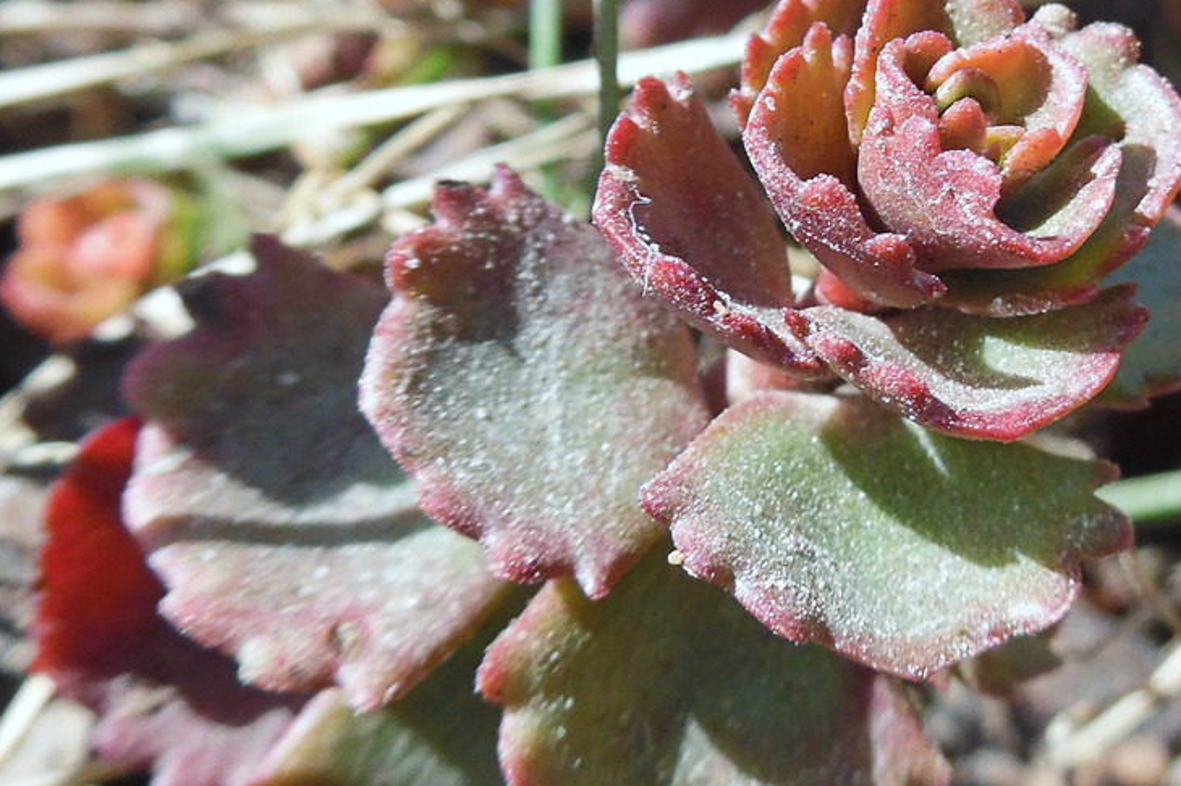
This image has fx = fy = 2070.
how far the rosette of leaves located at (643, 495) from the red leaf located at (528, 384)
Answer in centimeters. about 0.7 centimeters
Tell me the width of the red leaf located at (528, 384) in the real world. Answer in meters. about 0.011 meters
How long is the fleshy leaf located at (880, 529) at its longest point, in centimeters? about 1.6 centimeters
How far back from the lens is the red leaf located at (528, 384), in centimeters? about 7.3 centimeters
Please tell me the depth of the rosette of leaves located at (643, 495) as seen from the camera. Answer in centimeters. about 6.8 centimeters
